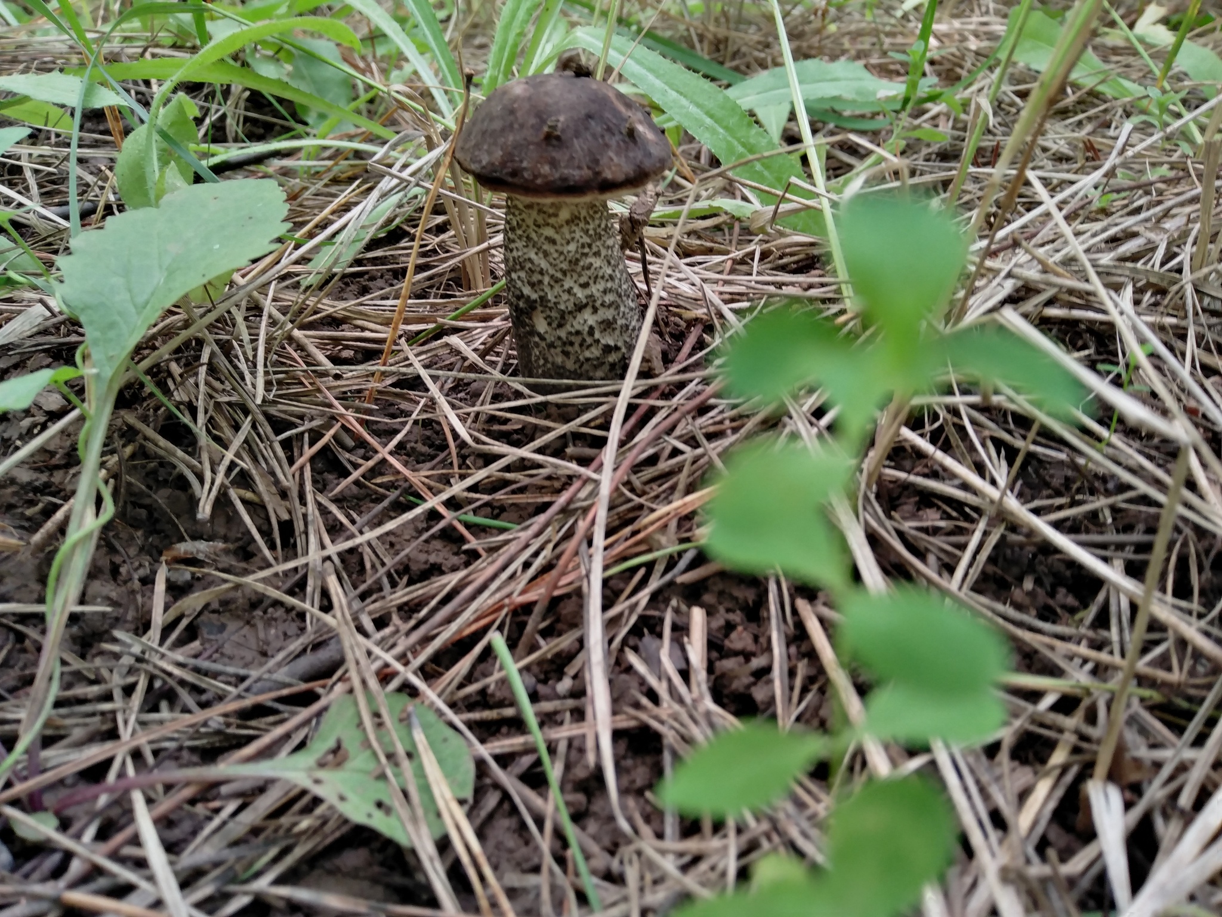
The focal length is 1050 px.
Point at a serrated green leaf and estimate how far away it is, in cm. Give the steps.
Location: (705, 116)
Endpoints: (580, 28), (823, 219)
Size in pixels = sqrt((823 - 580)^2 + (219 - 28)^2) = 309 px
Physical size: about 11.1 cm
Depth = focal length * physical size / size in pixels = 1050 * 11.1 / 309 = 37.7 cm
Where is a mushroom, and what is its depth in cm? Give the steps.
Location: (565, 217)
Endpoints: (552, 74), (579, 378)
Size in pixels = sqrt((579 - 552)^2 + (378 - 74)^2) = 305 px
Physical size: about 8.6 cm
Depth = focal length * physical size / size in pixels = 1050 * 8.6 / 305 = 29.6 cm
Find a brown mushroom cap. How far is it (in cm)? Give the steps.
Location: (562, 138)
Endpoints: (460, 136), (670, 145)
Size in pixels = sqrt((670 - 460)^2 + (145 - 136)^2) = 210 px
Physical size: about 5.6 cm
Depth = focal length * physical size / size in pixels = 1050 * 5.6 / 210 = 28.0 cm
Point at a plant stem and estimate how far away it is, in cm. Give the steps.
Location: (1141, 617)
Endpoints: (1100, 778), (1185, 443)
Size in pixels = sqrt((1185 - 1100)^2 + (778 - 443)^2) = 346 px
Physical size: about 6.6 cm
Depth = focal length * physical size / size in pixels = 1050 * 6.6 / 346 = 20.0 cm
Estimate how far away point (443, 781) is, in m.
0.22
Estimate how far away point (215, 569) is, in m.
0.28
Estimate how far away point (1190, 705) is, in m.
0.22
